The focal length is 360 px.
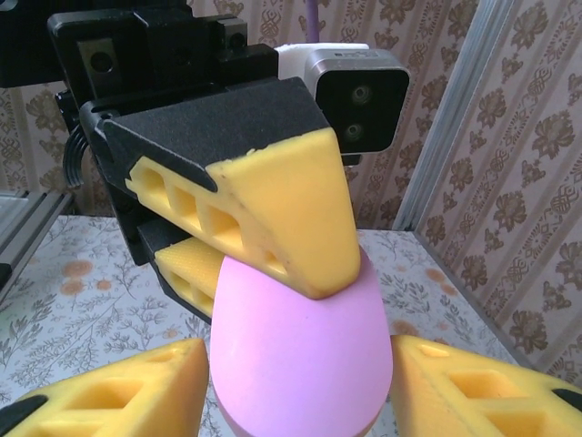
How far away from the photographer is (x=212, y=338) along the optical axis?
2.99 inches

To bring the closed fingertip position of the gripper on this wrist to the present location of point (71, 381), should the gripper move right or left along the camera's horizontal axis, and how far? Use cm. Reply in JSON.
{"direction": "left", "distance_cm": 4.5}

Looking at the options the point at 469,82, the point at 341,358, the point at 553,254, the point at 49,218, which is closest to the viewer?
the point at 341,358

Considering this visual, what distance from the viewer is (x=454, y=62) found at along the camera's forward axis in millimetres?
688

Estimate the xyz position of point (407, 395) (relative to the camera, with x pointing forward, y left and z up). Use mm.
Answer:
(79, -26, -40)

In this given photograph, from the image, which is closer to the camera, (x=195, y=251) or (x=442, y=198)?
(x=195, y=251)

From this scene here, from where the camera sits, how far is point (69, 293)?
0.478m

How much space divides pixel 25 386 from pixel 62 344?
0.180 feet

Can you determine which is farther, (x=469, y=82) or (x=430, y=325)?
(x=469, y=82)

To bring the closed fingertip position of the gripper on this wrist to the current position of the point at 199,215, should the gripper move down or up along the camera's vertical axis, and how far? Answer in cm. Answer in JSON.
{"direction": "up", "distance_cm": 3.6}

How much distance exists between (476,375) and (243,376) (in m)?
0.047

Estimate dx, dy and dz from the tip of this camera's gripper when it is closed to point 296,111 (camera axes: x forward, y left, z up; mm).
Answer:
(3, 1, 64)

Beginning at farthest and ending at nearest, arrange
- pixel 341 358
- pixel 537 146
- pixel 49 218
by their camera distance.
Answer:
pixel 49 218 → pixel 537 146 → pixel 341 358

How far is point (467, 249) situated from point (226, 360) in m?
0.713

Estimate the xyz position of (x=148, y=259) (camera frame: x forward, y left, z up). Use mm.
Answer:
(144, 59, -17)

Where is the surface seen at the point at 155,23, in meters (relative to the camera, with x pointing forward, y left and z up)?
(0.100, 0.039, 0.055)

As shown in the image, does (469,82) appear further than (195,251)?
Yes

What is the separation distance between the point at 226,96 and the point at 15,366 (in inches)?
17.50

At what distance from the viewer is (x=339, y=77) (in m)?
0.142

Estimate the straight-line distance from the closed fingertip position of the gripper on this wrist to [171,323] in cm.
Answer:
42.2

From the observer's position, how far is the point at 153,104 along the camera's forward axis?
4.23 inches

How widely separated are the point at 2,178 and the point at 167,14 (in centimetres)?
72.7

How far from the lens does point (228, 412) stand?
0.222ft

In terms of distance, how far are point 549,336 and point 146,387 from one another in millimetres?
628

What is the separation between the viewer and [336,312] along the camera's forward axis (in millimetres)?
80

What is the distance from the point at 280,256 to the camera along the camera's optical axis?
7.9 centimetres

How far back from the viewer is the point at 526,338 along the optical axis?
55.7 centimetres
